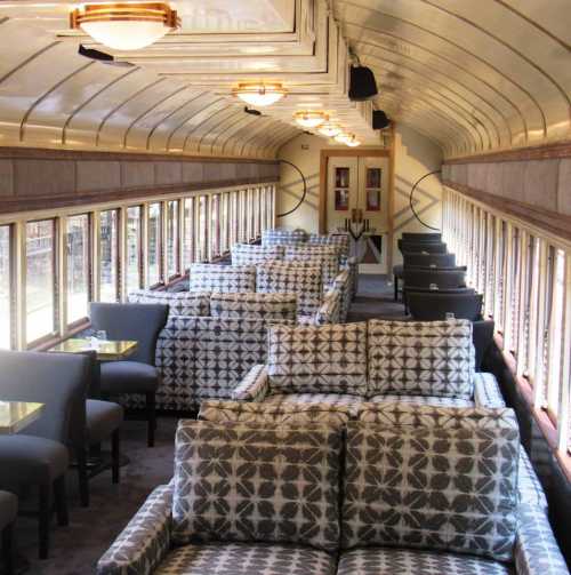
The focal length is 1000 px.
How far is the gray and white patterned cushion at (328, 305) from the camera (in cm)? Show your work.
Endpoints: (330, 290), (330, 323)
Actual size ≈ 29.3 cm
Apparent size = 323 - 290 = 33 px
Depth = focal length · actual size / apparent size = 1000 · 29.3 / 33 = 887.9 cm
